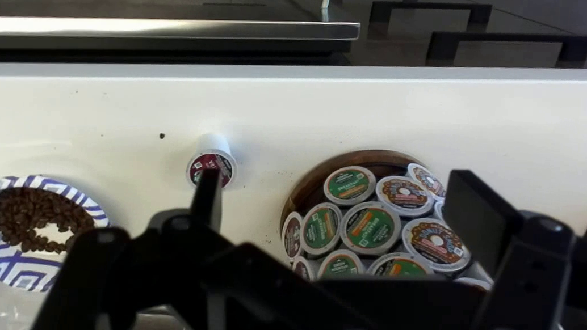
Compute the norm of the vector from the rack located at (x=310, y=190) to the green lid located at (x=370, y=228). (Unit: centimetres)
about 10.2 cm

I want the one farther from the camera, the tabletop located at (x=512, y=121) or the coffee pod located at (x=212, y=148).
the tabletop

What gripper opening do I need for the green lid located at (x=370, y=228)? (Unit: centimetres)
about 4.9 cm

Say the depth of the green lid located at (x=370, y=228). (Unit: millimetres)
about 346 mm

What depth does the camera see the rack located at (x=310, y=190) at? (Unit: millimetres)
about 439 mm

